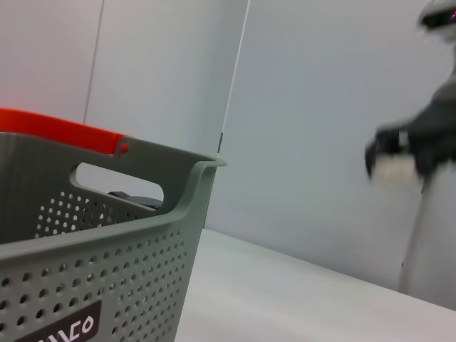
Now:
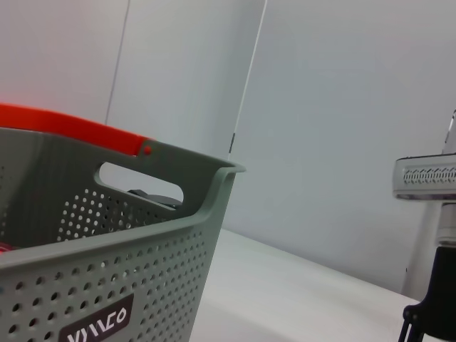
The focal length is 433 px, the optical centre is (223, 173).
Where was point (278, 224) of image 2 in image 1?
[269, 224]
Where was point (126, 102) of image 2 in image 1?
[105, 101]
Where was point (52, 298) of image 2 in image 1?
[1, 308]
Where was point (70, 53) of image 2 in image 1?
[42, 49]
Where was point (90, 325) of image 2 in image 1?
[50, 336]
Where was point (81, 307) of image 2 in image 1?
[37, 316]
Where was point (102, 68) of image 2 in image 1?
[78, 65]
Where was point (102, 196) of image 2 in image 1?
[79, 198]
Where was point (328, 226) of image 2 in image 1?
[321, 225]
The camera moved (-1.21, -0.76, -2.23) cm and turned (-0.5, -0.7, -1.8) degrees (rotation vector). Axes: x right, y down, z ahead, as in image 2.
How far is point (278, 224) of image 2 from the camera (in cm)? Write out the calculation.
In image 1: (269, 224)
Lens distortion: small
Corrected for the turn = (269, 224) rotated by (0.5, 0.7, 1.8) degrees = (273, 222)
Shift in x = 273 − 278 = -5 px, too small to triangulate
Depth ≈ 89.8 cm
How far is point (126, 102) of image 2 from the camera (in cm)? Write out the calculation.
In image 1: (105, 101)
Lens distortion: small
Corrected for the turn = (105, 101) rotated by (0.5, 0.7, 1.8) degrees = (113, 94)
Shift in x = 113 − 126 = -13 px
Pixels from centre = 113 − 223 = -110 px
Depth = (focal length × move right − pixels from centre × move ahead) / shift = (433 × (-1.21) − (-110) × (-2.23)) / (-13) = (-523.93 − 245.3) / (-13) = -769.23 / (-13) = 59.2 cm
